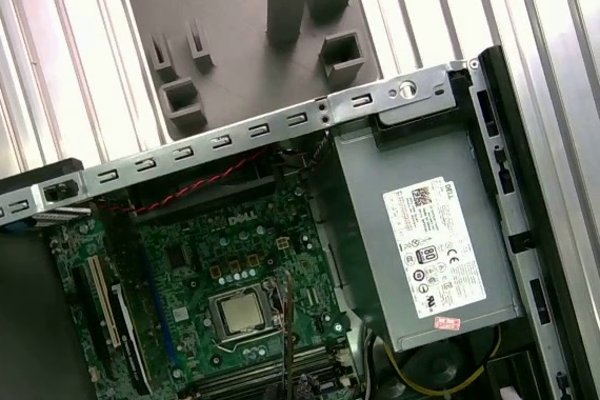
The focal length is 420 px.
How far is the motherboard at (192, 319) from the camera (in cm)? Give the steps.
True size ~ 24.2 cm
Endpoints: (80, 341), (334, 292)
Size in the image = sqrt((334 - 80)**2 + (341 - 292)**2) = 259 px
Depth = focal length * true size / size in the image = 420 * 24.2 / 259 = 39.2 cm
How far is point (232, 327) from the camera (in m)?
0.386
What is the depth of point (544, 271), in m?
0.233
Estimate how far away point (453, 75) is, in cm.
23.4
